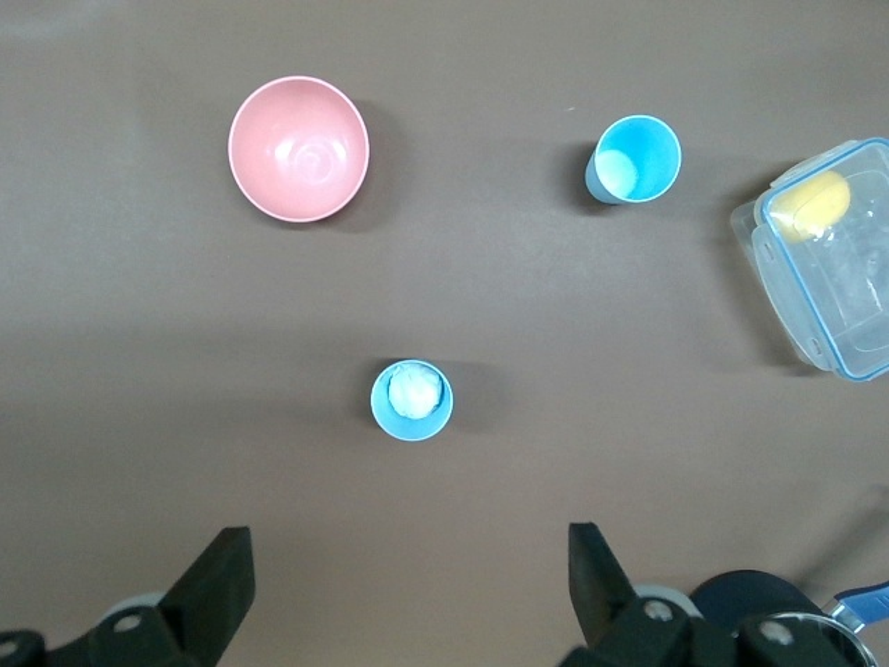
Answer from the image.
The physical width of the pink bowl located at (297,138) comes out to 13.3 centimeters.
